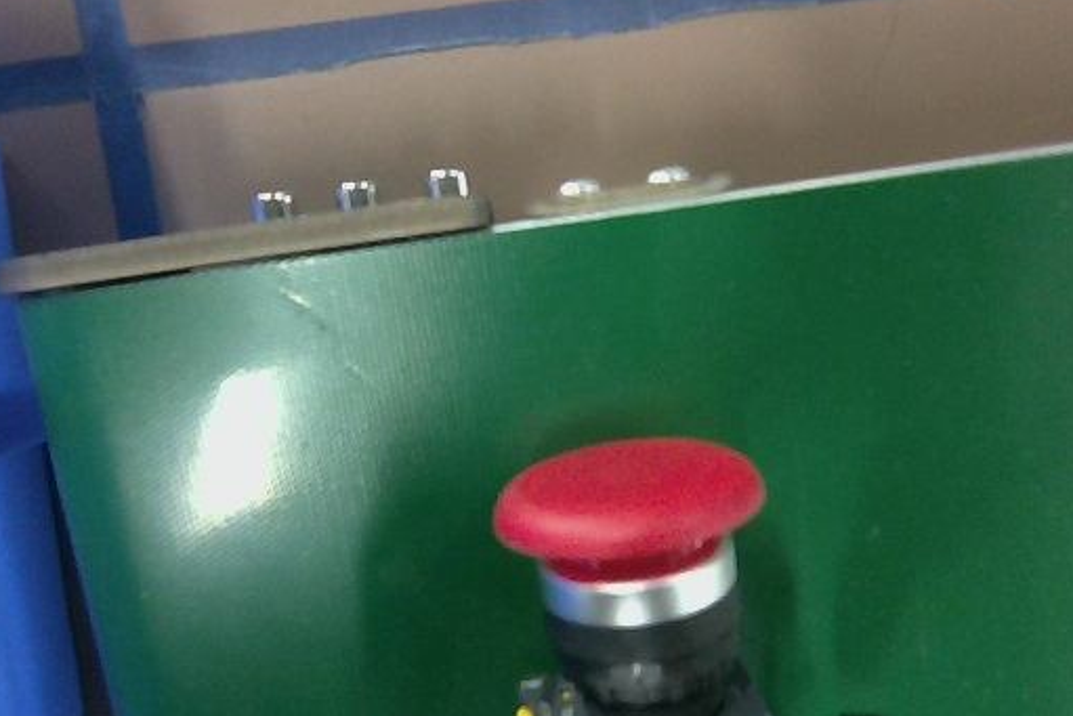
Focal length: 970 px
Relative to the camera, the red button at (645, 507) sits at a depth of 5.5in.
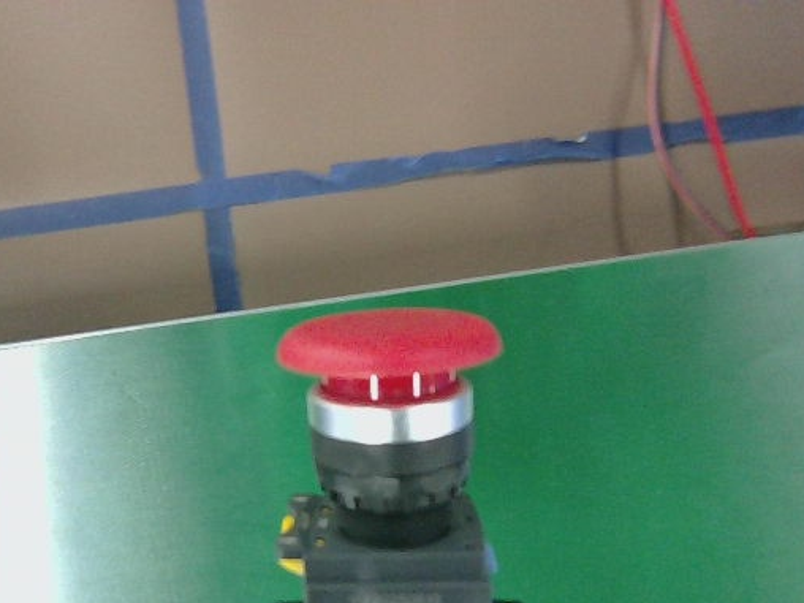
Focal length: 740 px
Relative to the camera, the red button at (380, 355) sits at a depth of 5.2in.
